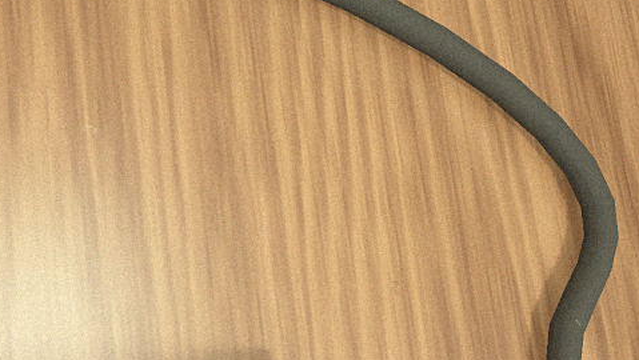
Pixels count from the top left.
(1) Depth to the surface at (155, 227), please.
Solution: The surface at (155, 227) has a depth from the camera of 12.7 centimeters.
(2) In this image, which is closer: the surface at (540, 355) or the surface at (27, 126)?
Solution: Of the surface at (540, 355) and the surface at (27, 126), the lower depth value goes to the surface at (27, 126).
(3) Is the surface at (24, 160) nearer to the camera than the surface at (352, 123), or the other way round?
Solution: Comparing the surface at (352, 123) and the surface at (24, 160), the smaller distance from the camera belongs to the surface at (24, 160).
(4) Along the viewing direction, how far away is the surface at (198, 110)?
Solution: Relative to the camera, the surface at (198, 110) sits at a depth of 13.4 centimeters.
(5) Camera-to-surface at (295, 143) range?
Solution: Along the camera's viewing axis, the surface at (295, 143) is 14.0 centimeters out.
